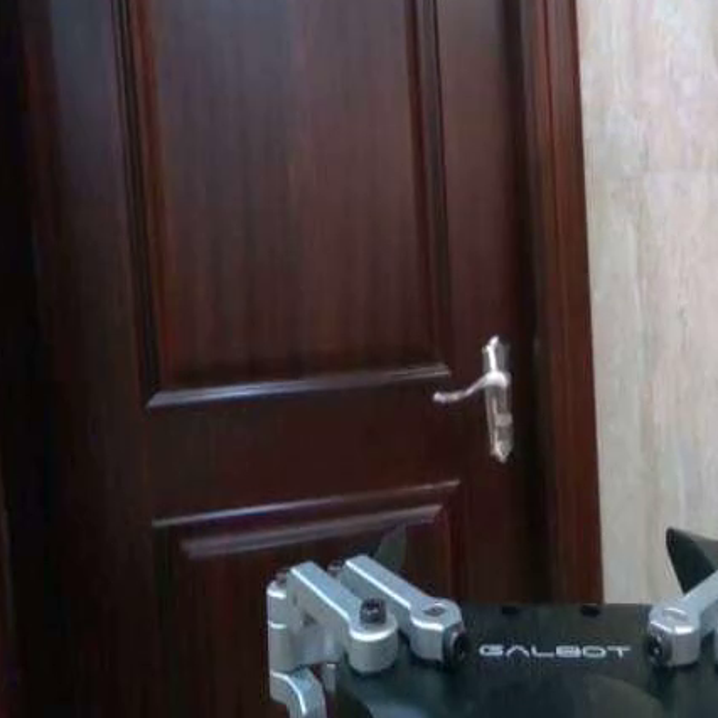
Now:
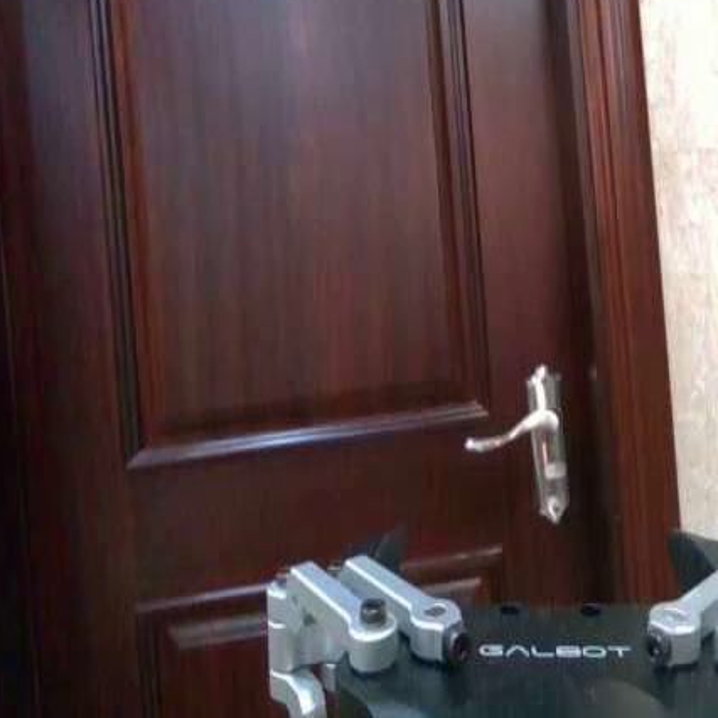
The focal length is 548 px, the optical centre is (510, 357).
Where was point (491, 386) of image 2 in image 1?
[453, 350]
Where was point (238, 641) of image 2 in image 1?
[242, 553]
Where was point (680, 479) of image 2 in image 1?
[598, 428]
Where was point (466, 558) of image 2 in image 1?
[430, 488]
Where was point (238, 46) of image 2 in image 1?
[245, 52]
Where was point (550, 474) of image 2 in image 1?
[498, 423]
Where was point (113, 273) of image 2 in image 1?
[133, 241]
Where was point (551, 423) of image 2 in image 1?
[501, 383]
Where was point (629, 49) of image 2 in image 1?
[571, 94]
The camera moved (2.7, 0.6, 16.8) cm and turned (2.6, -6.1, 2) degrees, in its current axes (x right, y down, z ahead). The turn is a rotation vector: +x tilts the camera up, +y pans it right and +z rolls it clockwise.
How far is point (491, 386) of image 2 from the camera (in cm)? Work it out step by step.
In image 1: (453, 350)
Lens distortion: small
With the camera's turn undone = (453, 350) rotated by (-2.6, 6.1, -2) degrees = (512, 376)
Shift in x = 512 - 491 = 21 px
Pixels from centre = 512 - 510 = 2 px
Depth = (focal length * move right - pixels from centre * move ahead) / shift = (548 * 2.7 - 2 * 16.8) / 21 = (1479.6 - 33.6) / 21 = 1446 / 21 = 68.9 cm
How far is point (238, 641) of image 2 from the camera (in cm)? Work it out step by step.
In image 1: (242, 553)
Lens distortion: small, but non-square pixels can throw off triangulation
Estimated depth ~ 65.4 cm
